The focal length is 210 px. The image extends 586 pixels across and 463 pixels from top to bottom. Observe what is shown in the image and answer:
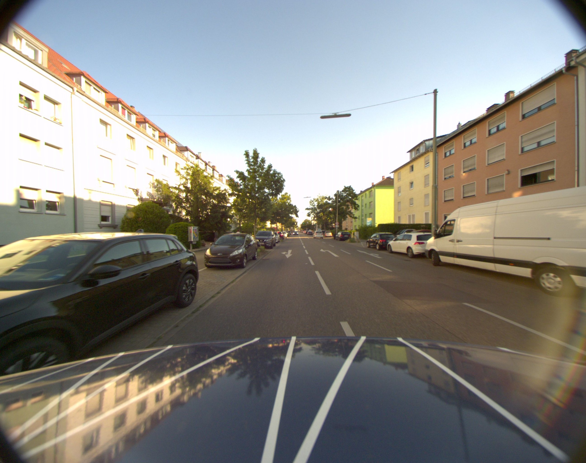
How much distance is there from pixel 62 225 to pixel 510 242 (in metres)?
21.6

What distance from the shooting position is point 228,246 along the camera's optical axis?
10.5 metres

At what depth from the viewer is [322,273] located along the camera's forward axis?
8.14m

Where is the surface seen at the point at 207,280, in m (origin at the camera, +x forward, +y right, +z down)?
(7.04, -2.96, 1.61)

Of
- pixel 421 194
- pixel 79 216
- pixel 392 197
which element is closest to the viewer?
pixel 79 216

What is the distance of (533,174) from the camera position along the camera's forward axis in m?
16.1

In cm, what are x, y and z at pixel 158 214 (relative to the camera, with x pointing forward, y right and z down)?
(1622, -1072, -153)

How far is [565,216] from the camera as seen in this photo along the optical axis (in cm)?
482

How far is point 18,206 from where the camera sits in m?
10.7

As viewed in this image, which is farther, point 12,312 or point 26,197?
point 26,197

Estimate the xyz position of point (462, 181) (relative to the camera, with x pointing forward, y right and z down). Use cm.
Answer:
(2286, 1872, -580)

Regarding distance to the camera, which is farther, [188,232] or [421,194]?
[421,194]

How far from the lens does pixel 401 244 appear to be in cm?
1308

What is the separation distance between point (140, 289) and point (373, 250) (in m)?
17.7

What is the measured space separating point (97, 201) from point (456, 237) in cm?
2197

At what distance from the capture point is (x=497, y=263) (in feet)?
20.9

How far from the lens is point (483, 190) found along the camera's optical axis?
20.3 m

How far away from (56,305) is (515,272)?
31.2 ft

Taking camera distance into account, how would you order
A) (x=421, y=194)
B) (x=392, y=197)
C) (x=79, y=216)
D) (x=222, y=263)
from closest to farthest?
(x=222, y=263)
(x=79, y=216)
(x=421, y=194)
(x=392, y=197)

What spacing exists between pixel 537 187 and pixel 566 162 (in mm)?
2183

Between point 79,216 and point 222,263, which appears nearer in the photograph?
point 222,263

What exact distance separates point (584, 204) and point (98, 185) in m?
23.4

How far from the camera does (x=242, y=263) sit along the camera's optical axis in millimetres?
8533
